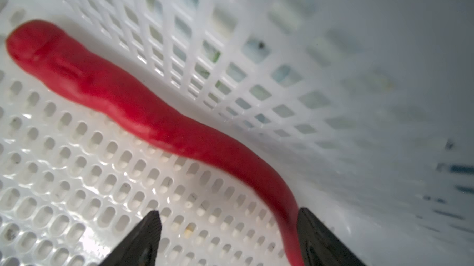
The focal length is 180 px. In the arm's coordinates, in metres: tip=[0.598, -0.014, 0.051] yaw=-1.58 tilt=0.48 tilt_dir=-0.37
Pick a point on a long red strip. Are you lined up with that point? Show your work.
Long red strip: at (83, 77)
Spot straight below the gripper: (217, 196)
Offset right in the picture ≈ -0.066 m
Offset up in the picture ≈ 0.067 m
Picture right, in the arm's axes = (cos(yaw), sin(yaw)) = (cos(-1.58), sin(-1.58)) = (-0.009, -1.000)
Picture up, in the arm's axes = (-sin(yaw), cos(yaw)) = (1.000, -0.009)
Move = offset right · picture right + offset up · picture up = -0.066 · (-0.009, -1.000) + 0.067 · (1.000, -0.009) = (0.068, 0.065) m
Goal = tip + move = (0.598, -0.014) + (0.068, 0.065) = (0.666, 0.051) m
Length of the move = √(0.068² + 0.065²) = 0.094 m
Lined up (within 0.02 m)? 0.094 ≥ 0.02, so no
